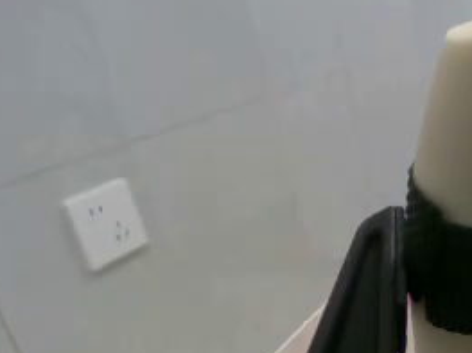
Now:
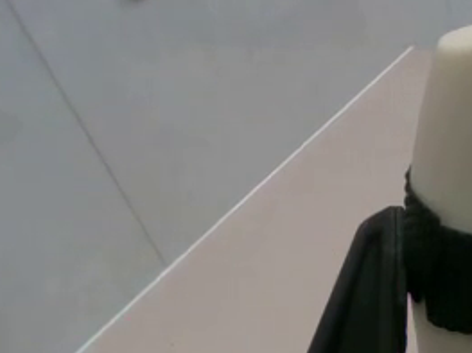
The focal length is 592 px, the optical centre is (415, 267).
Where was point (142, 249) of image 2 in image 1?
out of view
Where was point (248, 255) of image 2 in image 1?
out of view
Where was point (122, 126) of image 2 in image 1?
out of view
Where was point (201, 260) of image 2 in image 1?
out of view
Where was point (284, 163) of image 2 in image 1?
out of view
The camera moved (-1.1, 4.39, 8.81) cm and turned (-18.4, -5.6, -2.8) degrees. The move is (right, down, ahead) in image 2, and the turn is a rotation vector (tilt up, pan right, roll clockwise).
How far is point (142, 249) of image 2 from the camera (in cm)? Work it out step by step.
Same point in image 1: out of view, so can't triangulate
Estimated depth ~ 66.1 cm
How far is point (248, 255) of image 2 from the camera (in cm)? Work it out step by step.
Same point in image 1: out of view, so can't triangulate
Estimated depth ~ 68.7 cm
